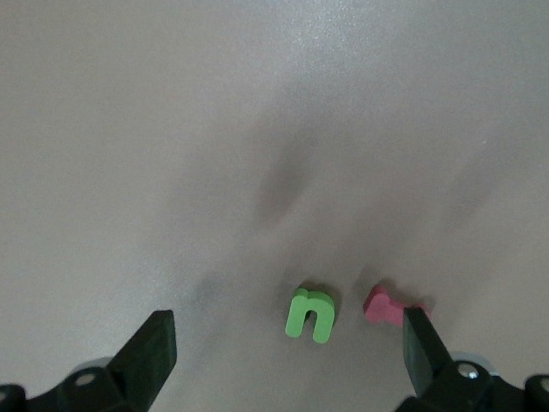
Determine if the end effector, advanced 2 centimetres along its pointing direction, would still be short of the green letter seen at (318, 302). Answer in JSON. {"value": true}
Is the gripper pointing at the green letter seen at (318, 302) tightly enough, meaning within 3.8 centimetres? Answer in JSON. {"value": true}
